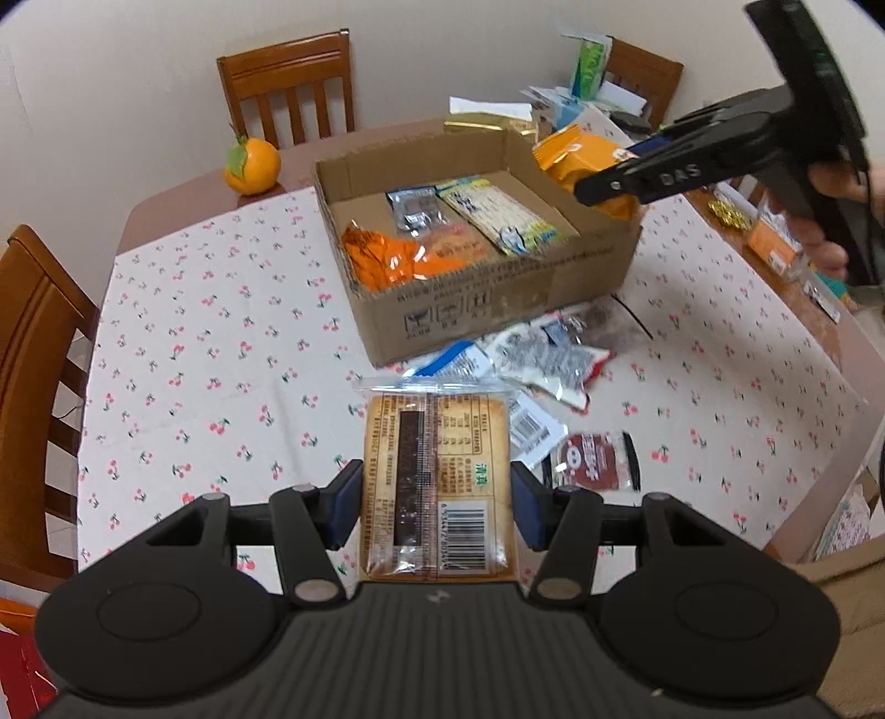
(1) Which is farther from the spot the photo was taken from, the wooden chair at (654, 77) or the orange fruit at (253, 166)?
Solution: The wooden chair
